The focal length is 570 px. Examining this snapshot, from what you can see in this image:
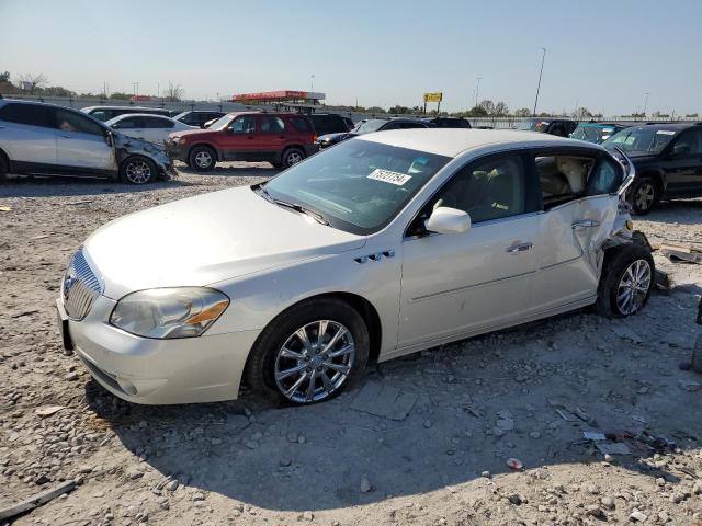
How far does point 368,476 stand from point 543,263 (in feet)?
7.25

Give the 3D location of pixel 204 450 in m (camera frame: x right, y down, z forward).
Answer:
(-0.78, 1.00, 3.03)

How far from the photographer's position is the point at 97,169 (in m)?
11.4

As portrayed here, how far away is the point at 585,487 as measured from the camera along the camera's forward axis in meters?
2.91

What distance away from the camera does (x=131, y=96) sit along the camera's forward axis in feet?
182

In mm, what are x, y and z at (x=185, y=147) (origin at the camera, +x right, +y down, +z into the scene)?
(-4420, -3098, 15266)

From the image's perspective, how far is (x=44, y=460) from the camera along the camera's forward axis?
9.43 feet

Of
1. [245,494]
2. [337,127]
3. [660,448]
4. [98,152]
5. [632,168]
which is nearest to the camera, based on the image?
[245,494]

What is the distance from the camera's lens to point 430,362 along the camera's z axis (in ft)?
13.6

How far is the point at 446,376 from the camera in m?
3.96

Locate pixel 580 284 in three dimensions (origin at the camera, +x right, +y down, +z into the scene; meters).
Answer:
(1.89, 0.18, 4.69)

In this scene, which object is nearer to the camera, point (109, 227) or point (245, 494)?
point (245, 494)

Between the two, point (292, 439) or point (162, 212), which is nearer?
point (292, 439)

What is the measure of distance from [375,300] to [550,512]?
57.3 inches

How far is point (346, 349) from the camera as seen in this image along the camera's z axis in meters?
3.50

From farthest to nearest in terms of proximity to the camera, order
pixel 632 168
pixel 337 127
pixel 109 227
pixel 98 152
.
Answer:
1. pixel 337 127
2. pixel 98 152
3. pixel 632 168
4. pixel 109 227

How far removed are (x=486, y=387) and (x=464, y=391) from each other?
186 millimetres

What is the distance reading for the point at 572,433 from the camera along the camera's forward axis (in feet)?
11.1

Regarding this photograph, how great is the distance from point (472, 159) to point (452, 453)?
77.6 inches

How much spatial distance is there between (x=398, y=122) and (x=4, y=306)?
47.4ft

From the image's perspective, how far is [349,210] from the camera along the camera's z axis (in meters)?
3.79

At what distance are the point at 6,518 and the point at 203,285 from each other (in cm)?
134
